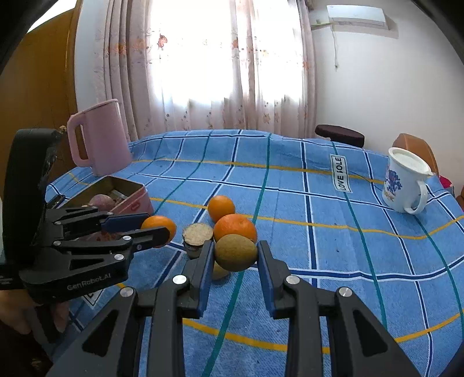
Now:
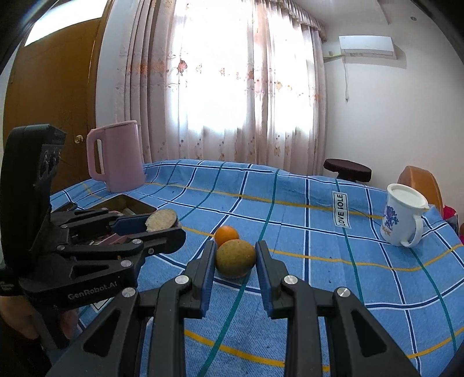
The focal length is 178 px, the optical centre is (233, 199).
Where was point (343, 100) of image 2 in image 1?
[333, 67]
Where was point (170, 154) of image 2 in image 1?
[156, 129]
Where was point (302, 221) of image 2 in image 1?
[301, 186]
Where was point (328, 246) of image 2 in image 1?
[331, 212]
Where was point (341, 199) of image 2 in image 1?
[339, 162]
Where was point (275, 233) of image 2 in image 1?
[273, 200]
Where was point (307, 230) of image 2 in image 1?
[307, 195]
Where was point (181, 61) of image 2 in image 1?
[161, 36]
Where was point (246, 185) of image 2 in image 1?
[237, 152]
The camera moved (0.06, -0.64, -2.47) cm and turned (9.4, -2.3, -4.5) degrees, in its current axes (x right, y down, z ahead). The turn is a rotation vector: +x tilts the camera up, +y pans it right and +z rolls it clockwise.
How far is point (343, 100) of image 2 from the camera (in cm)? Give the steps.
Same point in image 1: (333, 67)
Lens distortion: too large to triangulate
Estimated depth ≈ 179.7 cm
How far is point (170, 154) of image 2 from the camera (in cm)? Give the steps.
Same point in image 1: (156, 129)
Lens distortion: too large to triangulate
Estimated depth ≈ 112.1 cm
